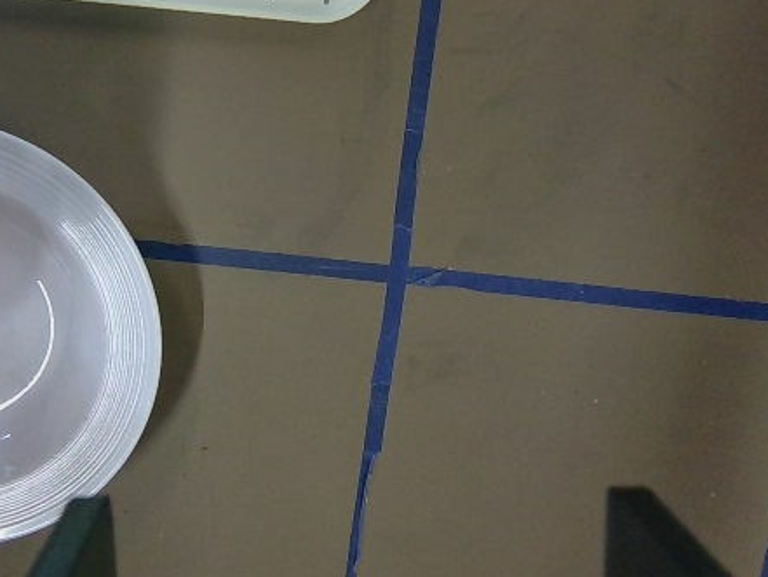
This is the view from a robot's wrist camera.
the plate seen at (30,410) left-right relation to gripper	left
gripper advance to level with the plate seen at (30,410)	27cm
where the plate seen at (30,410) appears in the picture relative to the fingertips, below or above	above
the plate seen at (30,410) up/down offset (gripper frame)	down 8cm
